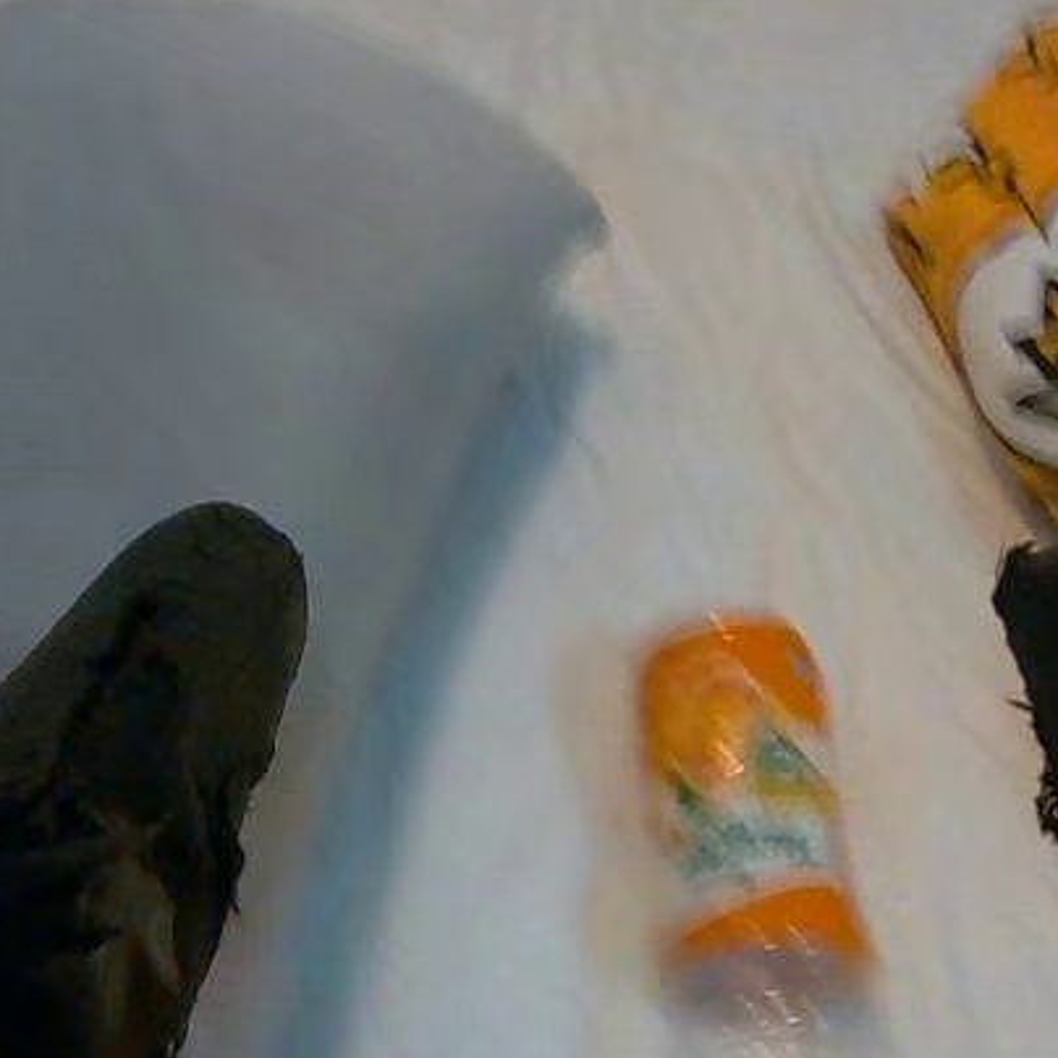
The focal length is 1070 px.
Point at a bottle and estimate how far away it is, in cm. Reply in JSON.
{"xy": [766, 936], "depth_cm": 24.9}
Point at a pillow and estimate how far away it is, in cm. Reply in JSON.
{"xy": [137, 257], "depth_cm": 24.5}
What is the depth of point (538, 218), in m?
0.372
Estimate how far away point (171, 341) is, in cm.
23.5
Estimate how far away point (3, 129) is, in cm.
26.6
